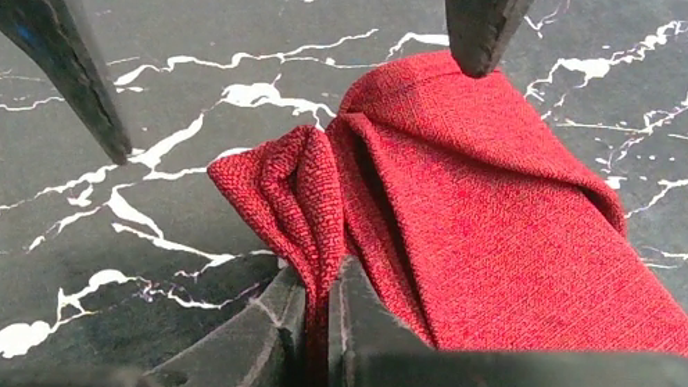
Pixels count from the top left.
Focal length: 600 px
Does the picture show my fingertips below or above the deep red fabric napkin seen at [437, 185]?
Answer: Below.
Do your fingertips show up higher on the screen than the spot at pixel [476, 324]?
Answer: Yes.
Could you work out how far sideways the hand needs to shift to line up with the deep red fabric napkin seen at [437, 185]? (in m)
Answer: Right 0.037 m.
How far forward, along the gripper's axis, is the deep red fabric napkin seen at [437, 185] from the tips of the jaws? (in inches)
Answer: 1.8 in.
